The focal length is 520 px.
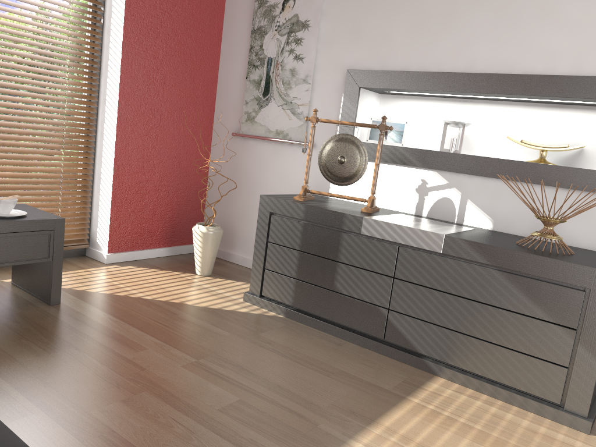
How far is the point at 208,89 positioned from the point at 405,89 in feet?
4.92

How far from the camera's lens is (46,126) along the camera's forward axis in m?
3.01

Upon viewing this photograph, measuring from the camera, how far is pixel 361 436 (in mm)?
1686

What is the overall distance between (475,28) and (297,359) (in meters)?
1.86

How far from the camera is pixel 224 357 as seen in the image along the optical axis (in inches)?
84.6

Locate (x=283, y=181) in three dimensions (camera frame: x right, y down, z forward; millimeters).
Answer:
(-98, -280, 3419)

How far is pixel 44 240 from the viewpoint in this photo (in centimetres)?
238

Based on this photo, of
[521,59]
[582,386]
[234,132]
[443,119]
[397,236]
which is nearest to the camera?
[582,386]

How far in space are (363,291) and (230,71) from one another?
2.01 m

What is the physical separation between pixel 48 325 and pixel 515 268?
1.97 meters

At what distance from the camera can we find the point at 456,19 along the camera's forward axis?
2.68 meters

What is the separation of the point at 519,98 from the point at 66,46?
101 inches

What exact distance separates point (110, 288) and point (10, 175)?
865mm

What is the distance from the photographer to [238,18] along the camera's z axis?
3.58m

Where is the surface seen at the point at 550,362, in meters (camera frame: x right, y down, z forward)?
(0.97, 0.53, 1.98)

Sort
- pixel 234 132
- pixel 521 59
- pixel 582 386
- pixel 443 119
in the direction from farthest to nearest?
pixel 234 132
pixel 443 119
pixel 521 59
pixel 582 386

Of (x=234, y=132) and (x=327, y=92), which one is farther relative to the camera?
(x=234, y=132)

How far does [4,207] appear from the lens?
2.30 meters

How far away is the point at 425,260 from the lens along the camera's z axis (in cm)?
225

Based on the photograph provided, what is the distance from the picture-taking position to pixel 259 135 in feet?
11.4

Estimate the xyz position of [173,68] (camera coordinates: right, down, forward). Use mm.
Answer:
(-820, -1024, 3406)

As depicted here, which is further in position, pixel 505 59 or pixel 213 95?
pixel 213 95
